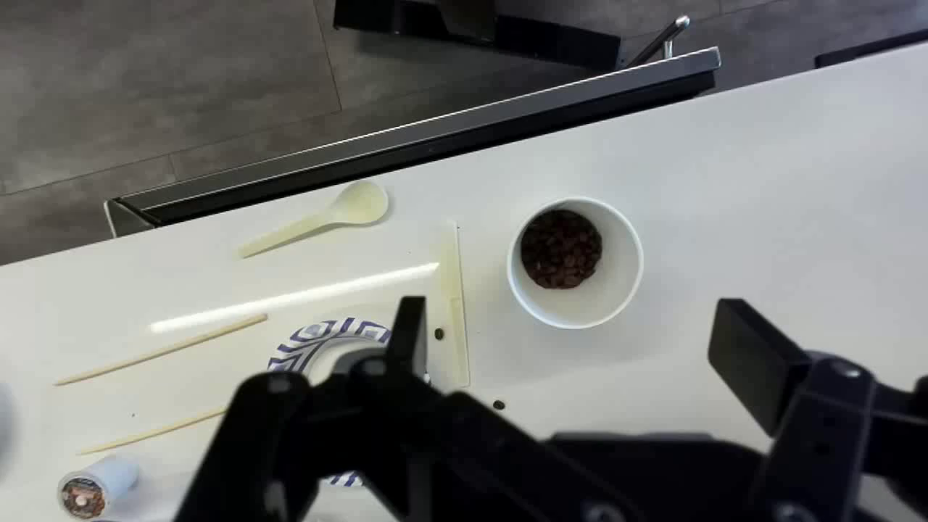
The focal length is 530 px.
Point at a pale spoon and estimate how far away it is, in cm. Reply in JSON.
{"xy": [341, 212], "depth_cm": 47.2}
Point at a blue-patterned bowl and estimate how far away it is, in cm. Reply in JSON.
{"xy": [318, 341], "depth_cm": 45.3}
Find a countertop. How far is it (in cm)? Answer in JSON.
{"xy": [782, 189], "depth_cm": 44.5}
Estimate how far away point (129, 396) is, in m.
0.512
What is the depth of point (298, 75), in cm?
132.7
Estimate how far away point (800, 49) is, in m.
1.247
